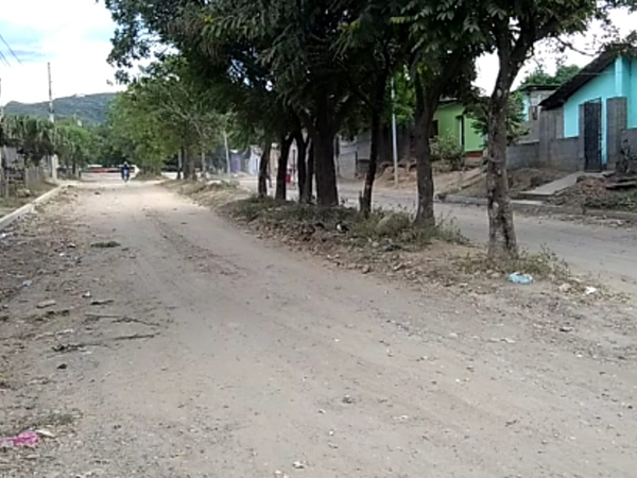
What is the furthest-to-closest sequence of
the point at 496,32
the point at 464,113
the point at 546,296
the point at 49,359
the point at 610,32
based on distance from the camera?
the point at 464,113
the point at 610,32
the point at 496,32
the point at 546,296
the point at 49,359

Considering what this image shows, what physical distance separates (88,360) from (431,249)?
6247 millimetres

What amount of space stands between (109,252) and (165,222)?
650 centimetres

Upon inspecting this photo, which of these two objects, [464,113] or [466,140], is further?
[466,140]

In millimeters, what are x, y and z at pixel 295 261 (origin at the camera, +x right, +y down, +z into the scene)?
(-340, 339, 12122)

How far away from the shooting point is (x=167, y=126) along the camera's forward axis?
1692 inches

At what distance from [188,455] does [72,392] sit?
1602mm

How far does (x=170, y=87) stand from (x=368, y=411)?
81.3ft

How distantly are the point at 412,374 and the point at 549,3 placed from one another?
212 inches

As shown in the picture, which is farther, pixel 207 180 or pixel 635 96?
pixel 207 180

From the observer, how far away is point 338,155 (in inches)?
2013

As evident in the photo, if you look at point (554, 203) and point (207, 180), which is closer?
point (554, 203)

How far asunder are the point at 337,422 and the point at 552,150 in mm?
24373

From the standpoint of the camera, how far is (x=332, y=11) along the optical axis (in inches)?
507

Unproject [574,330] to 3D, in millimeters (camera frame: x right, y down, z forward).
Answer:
(2188, 784, 6988)

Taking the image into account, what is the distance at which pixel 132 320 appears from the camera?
316 inches

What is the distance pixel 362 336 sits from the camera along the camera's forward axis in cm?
701

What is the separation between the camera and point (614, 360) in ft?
20.0

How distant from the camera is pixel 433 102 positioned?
44.4 feet

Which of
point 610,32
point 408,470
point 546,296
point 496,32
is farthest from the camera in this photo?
point 610,32

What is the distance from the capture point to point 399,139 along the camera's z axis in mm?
43360

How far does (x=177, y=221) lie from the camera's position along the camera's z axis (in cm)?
2085

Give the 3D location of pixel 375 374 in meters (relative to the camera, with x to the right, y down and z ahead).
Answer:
(0.40, 0.96, 5.80)
